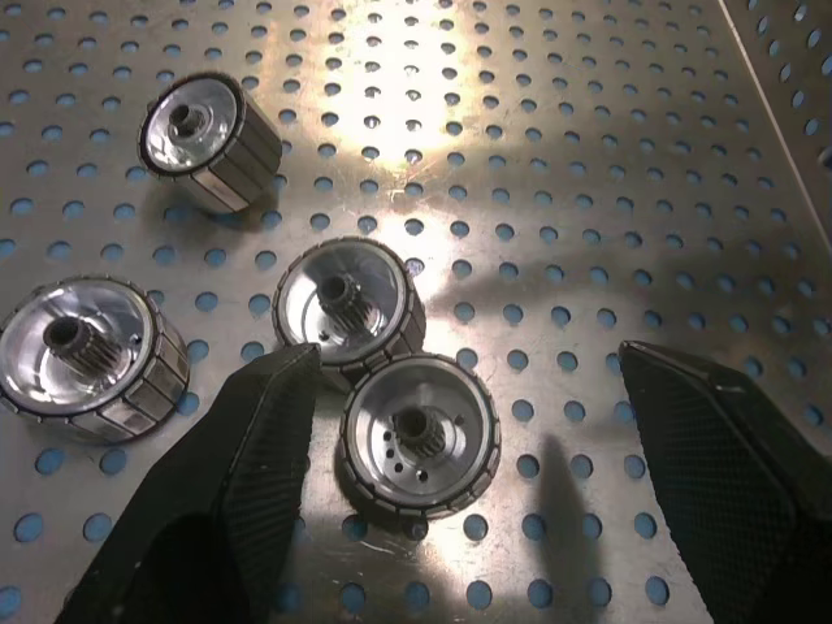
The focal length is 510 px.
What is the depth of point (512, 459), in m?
0.133
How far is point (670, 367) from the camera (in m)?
0.086
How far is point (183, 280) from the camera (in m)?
0.147
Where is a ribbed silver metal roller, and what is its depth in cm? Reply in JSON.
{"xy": [206, 139], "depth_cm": 13.9}
